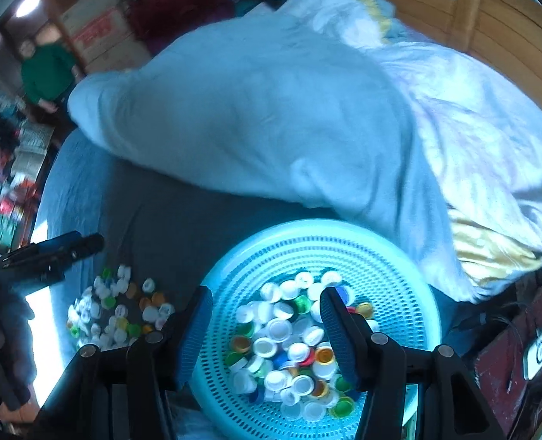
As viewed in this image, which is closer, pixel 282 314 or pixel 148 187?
pixel 282 314

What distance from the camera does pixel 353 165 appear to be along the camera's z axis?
0.401m

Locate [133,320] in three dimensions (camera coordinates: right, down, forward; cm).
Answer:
(-29.9, 21.7, 42.4)

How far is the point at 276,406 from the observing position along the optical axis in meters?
0.312

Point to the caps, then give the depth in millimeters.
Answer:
[288, 345], 342 millimeters

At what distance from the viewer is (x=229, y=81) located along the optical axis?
25.60 inches

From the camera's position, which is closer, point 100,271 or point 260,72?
point 100,271

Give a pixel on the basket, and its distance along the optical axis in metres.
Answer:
[404, 272], 0.293 metres

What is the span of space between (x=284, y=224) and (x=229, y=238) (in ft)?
0.568

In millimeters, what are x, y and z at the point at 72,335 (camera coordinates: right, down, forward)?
(-532, 305, 417)

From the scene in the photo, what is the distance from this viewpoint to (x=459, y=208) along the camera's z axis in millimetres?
341

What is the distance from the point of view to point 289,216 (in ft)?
1.594

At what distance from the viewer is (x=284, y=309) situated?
0.377 m

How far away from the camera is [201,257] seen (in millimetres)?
480

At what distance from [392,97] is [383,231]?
284mm

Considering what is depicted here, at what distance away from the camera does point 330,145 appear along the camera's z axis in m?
0.414

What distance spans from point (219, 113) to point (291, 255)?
0.424 m

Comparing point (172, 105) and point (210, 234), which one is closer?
point (210, 234)

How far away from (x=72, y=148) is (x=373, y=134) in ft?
4.214
